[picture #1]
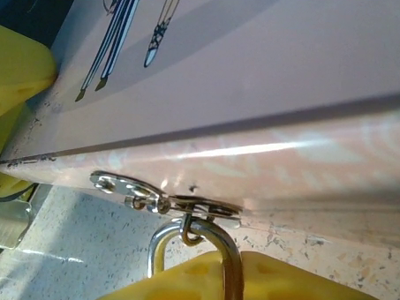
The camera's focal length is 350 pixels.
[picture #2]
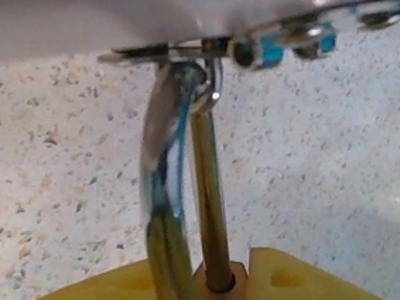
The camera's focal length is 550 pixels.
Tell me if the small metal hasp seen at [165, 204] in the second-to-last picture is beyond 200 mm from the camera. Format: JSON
{"answer": false}

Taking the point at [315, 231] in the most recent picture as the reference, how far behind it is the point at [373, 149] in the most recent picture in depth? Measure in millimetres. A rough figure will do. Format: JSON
{"answer_mm": 41}

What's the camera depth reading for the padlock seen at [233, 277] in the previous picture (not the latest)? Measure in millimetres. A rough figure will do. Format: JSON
{"answer_mm": 75}

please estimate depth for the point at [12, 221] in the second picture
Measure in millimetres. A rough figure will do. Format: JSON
{"answer_mm": 144}

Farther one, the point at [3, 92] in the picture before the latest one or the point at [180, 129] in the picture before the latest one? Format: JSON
{"answer": "point at [3, 92] in the picture before the latest one"}

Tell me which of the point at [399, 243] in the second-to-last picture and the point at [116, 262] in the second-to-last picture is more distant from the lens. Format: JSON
{"answer": "point at [116, 262] in the second-to-last picture"}

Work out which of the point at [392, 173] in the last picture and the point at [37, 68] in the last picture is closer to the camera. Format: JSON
{"answer": "point at [37, 68] in the last picture"}

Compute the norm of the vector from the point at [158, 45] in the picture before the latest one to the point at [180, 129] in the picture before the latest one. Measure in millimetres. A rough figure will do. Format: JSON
{"answer_mm": 25}

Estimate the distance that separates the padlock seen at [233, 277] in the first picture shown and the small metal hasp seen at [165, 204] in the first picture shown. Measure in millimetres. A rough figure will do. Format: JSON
{"answer_mm": 24}

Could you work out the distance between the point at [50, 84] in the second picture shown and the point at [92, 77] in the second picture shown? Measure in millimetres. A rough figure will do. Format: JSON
{"answer_mm": 14}

